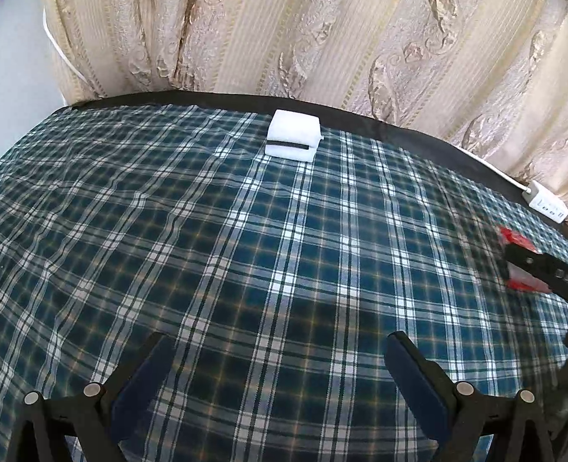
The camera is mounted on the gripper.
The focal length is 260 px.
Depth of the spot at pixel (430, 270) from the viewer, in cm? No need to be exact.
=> 16 centimeters
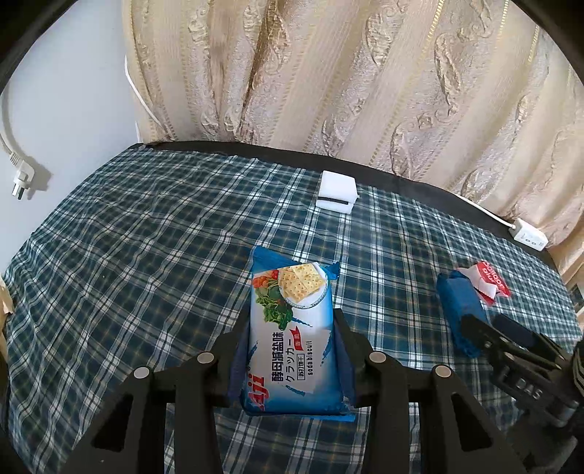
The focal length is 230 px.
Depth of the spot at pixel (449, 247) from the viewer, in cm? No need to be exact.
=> 25 centimeters
